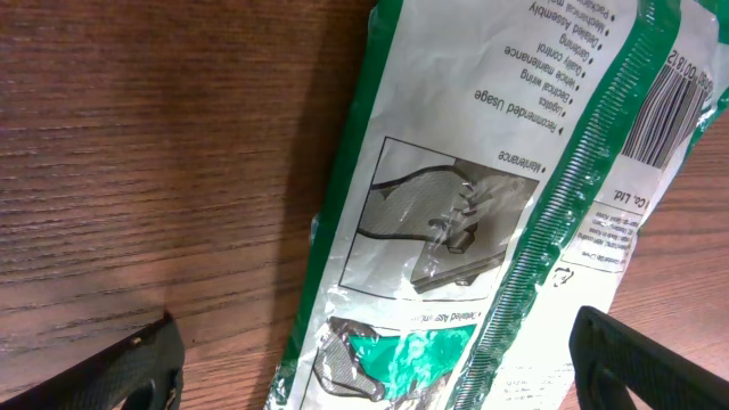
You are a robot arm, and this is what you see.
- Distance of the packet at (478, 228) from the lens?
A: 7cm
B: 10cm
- B
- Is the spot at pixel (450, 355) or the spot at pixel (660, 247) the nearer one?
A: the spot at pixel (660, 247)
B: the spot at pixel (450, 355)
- B
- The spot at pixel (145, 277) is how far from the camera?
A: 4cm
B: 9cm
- B
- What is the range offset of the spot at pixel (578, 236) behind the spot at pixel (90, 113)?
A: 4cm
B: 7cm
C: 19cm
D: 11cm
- A
